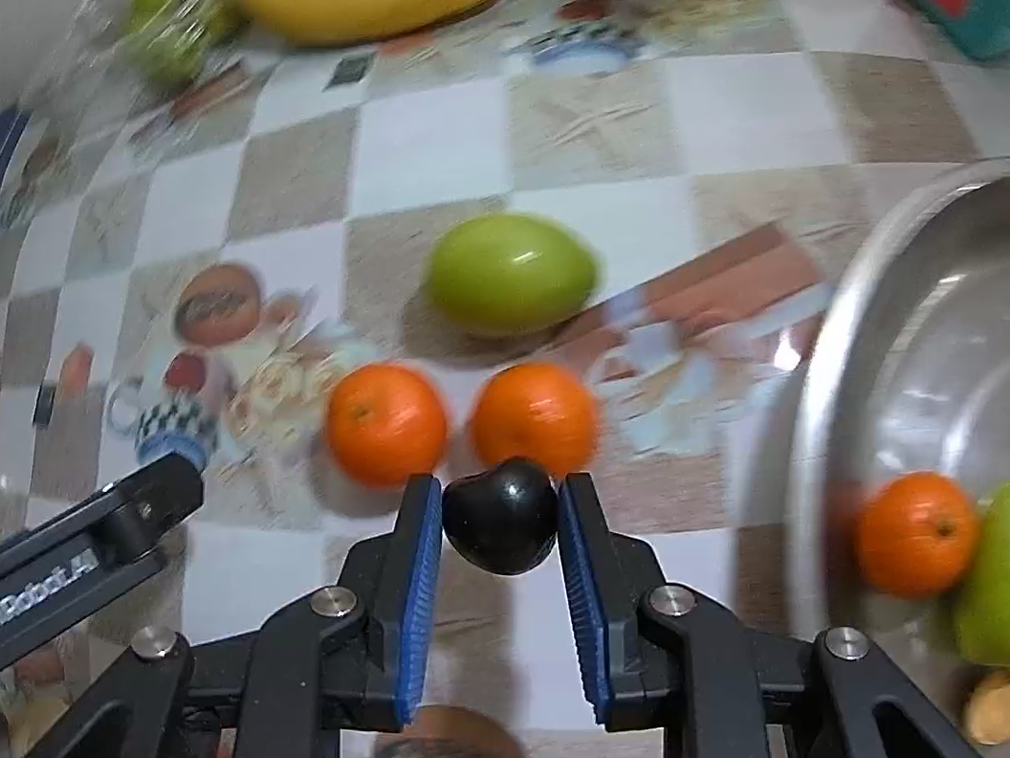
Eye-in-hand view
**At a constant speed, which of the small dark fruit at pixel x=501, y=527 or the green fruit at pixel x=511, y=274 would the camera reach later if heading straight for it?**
the green fruit

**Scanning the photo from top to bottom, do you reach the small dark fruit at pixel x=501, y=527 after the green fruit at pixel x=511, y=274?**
yes

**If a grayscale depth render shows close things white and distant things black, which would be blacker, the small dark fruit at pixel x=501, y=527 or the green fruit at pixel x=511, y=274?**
the green fruit

